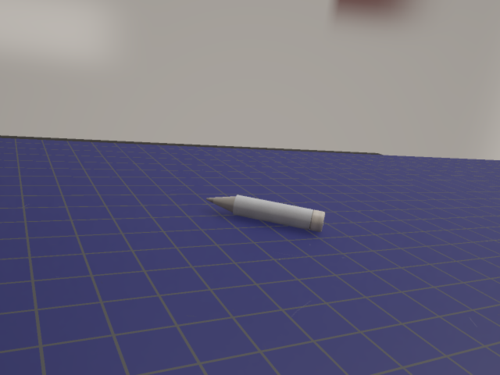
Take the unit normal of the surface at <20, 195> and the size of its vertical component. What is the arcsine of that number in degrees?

90 degrees

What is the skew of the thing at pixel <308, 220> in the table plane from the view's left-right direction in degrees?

13 degrees

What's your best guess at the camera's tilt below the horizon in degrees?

15 degrees

